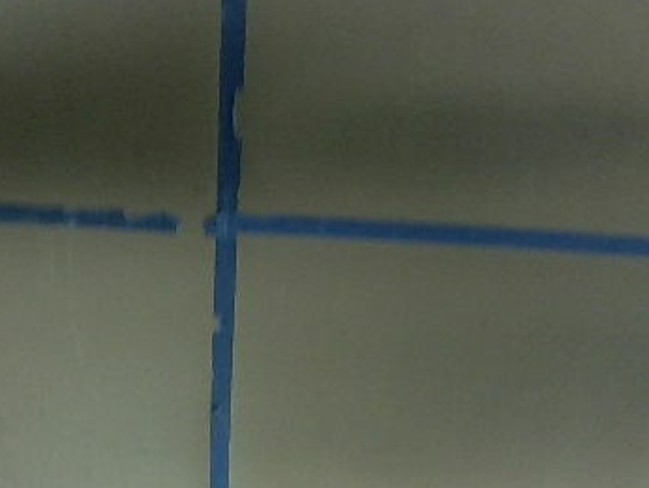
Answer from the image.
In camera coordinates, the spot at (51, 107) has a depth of 0.37m.
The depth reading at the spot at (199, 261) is 0.39m.
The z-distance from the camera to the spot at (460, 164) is 0.38m.
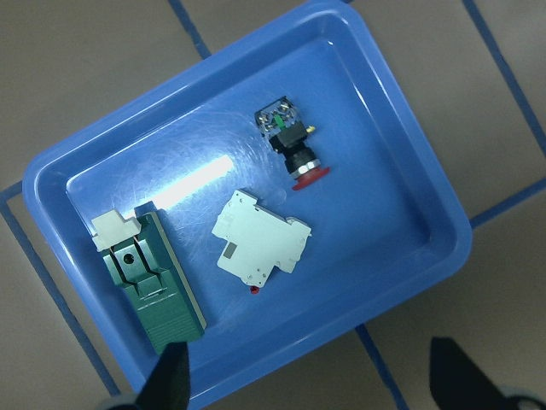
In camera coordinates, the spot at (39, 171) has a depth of 0.30m.
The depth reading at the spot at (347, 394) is 0.36m.
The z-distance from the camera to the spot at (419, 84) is 0.33m.
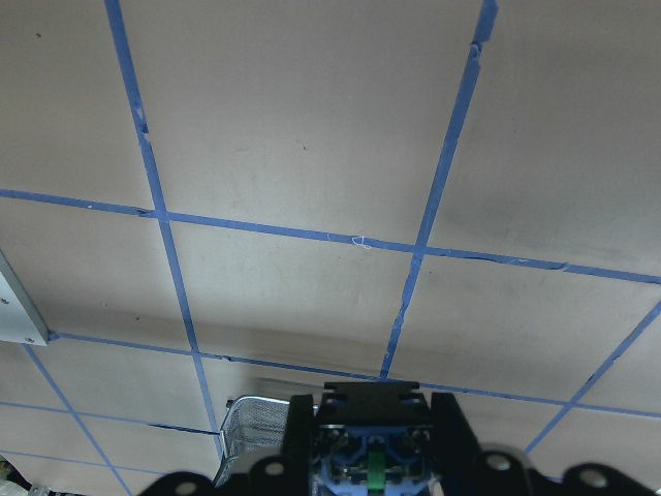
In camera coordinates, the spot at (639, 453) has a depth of 0.67m.
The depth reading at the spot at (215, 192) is 0.42m.
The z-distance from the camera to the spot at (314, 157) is 0.38m.
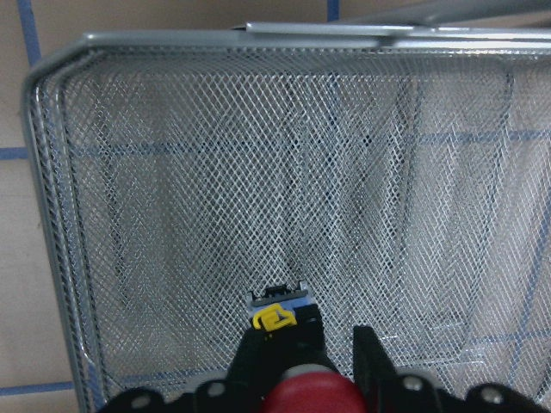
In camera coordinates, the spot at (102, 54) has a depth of 0.15m.
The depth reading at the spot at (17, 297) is 0.36m.
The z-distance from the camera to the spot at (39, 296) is 0.37m.
